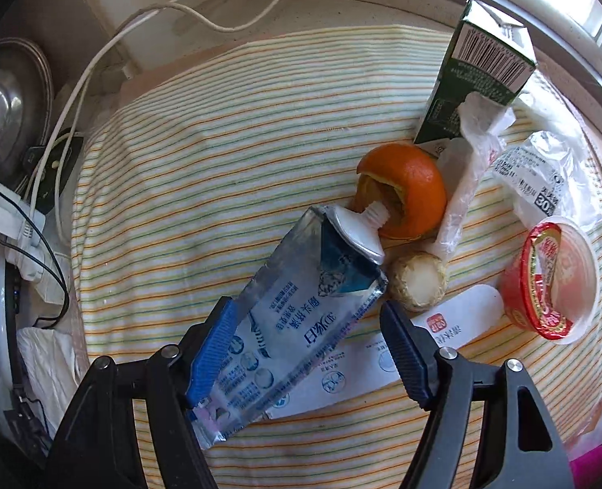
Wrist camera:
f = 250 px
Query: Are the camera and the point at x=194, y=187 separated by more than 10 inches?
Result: No.
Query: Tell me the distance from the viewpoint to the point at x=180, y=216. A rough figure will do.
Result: 6 inches.
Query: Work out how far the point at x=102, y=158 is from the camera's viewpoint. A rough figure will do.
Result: 7 inches.
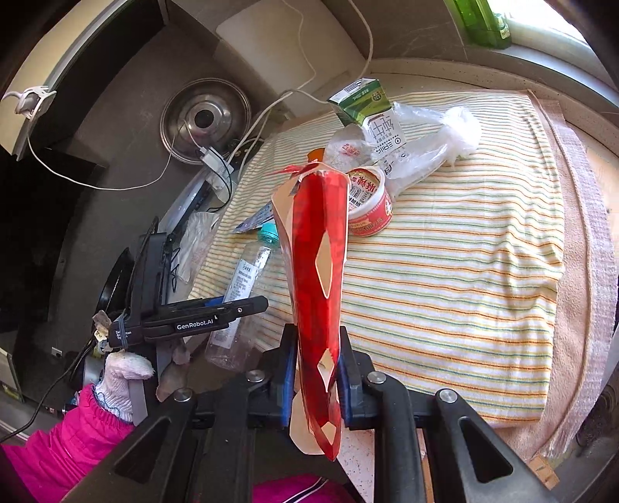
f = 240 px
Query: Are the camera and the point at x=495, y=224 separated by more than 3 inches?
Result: Yes.
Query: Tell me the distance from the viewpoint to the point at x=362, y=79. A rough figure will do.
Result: 9 inches.
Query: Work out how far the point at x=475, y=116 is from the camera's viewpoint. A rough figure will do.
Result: 9 inches.
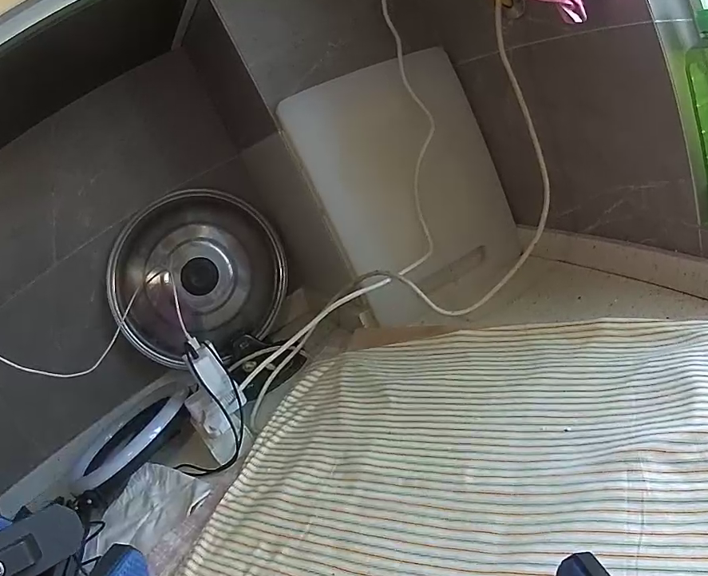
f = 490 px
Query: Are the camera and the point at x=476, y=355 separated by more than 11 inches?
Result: Yes.
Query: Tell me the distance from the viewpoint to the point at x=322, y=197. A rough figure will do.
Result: 25 inches.
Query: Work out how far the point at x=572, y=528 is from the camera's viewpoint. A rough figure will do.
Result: 11 inches.
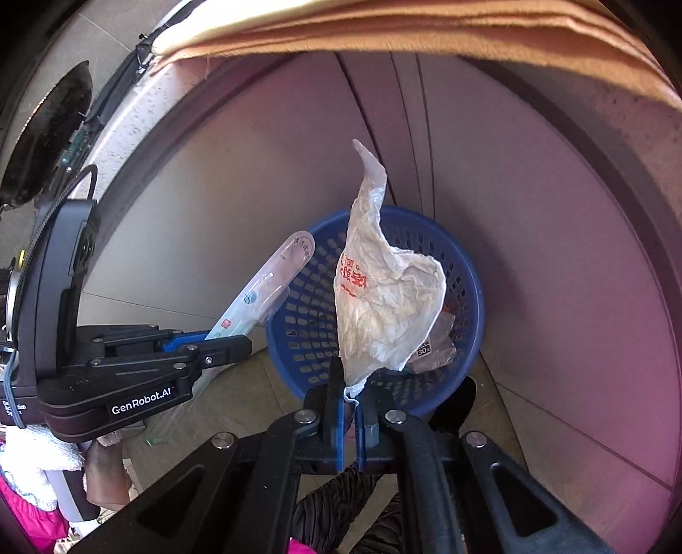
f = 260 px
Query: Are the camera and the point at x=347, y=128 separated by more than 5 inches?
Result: Yes.
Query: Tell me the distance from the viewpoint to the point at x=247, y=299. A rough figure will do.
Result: 6 inches.
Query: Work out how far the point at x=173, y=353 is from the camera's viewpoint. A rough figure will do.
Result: 5 inches.
